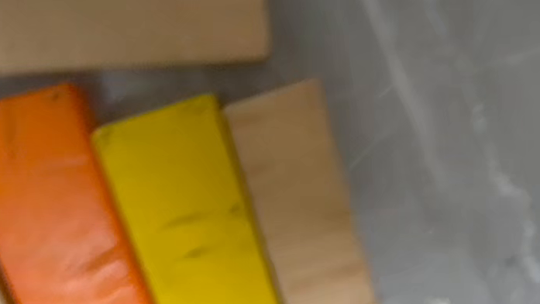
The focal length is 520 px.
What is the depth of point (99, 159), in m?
0.125
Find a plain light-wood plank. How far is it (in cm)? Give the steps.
Location: (280, 122)
Opposite edges: (265, 244), (353, 219)
Span in pixels = sqrt((353 - 265)^2 + (244 - 219)^2) = 91 px
Real span: about 2.4 cm
Depth = focal length * real span / span in pixels = 520 * 2.4 / 91 = 13.7 cm
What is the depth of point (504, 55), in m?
0.153
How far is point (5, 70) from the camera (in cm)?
11.6
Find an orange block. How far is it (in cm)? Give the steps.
Location: (26, 167)
Opposite edges: (11, 293), (131, 251)
Span in pixels = sqrt((131 - 11)^2 + (293 - 251)^2) = 127 px
Real span: about 3.0 cm
Depth = focal length * real span / span in pixels = 520 * 3.0 / 127 = 12.3 cm
